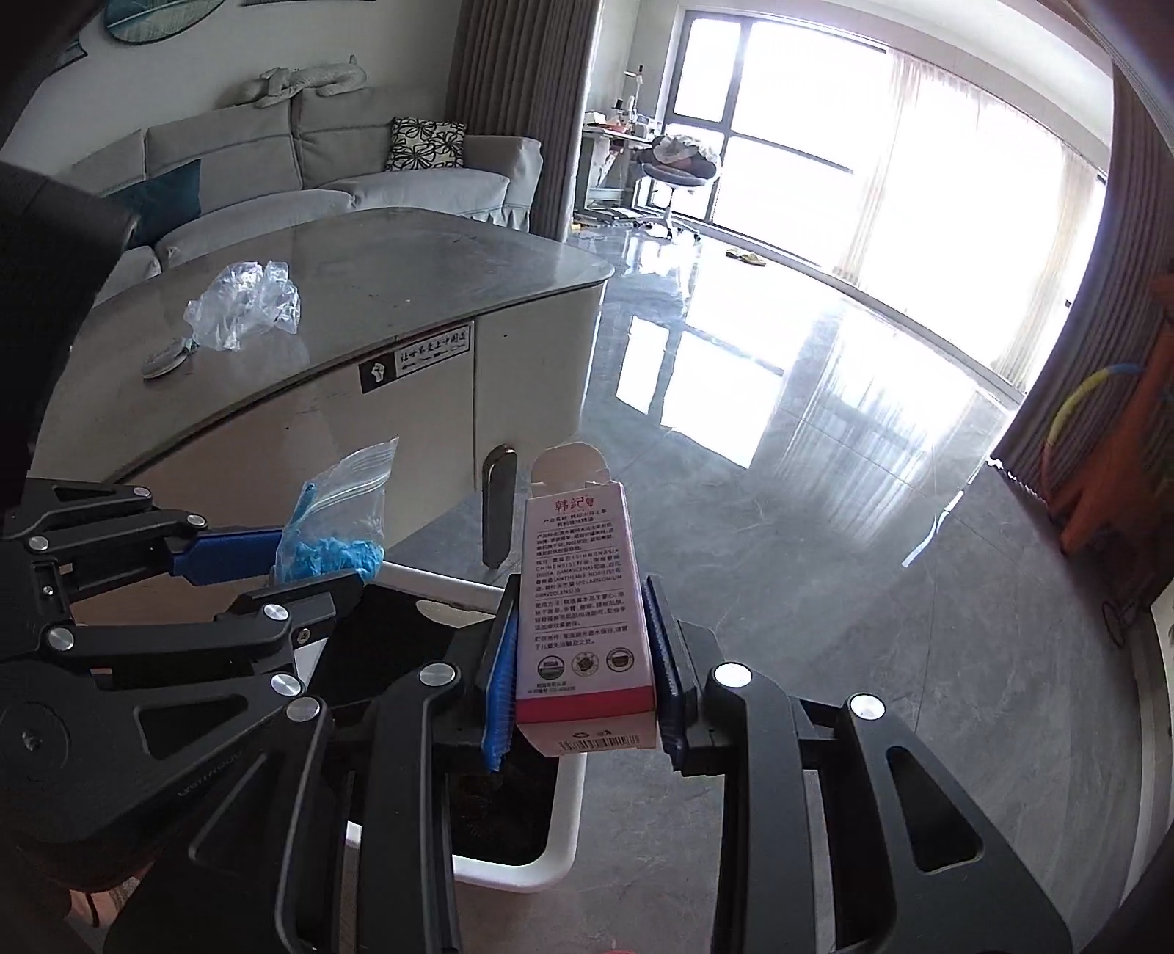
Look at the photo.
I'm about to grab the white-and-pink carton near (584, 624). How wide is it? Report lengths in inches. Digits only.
1.1
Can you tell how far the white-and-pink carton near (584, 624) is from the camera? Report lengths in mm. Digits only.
96
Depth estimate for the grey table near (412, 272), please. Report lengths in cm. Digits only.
42.6
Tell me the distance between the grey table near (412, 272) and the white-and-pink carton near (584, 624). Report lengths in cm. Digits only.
46.0
